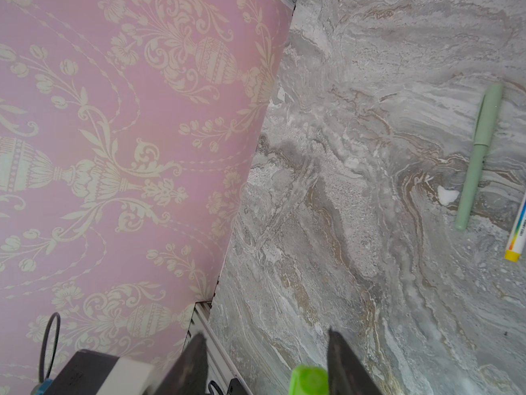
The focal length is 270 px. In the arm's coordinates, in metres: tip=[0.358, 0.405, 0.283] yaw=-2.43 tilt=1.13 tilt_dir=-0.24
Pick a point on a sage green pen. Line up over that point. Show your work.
Sage green pen: pixel (493, 96)
Going straight down, the gripper lands at: (480, 318)
Offset right in the image ≈ 0.060 m
Offset up in the image ≈ 0.189 m
Image right, in the arm's axes = (cos(yaw), sin(yaw)) = (cos(-2.43), sin(-2.43)) = (-0.757, -0.653)
Image up, in the arm's axes = (-sin(yaw), cos(yaw)) = (0.653, -0.757)
Move = offset right × image right + offset up × image up = 0.060 × (-0.757, -0.653) + 0.189 × (0.653, -0.757) = (0.078, -0.182) m
New position = tip + move = (0.358, 0.405) + (0.078, -0.182) = (0.436, 0.223) m
Distance to move = √(0.078² + (-0.182)²) = 0.198 m
Lined up before moving (within 0.02 m)? 0.198 ≥ 0.02, so no
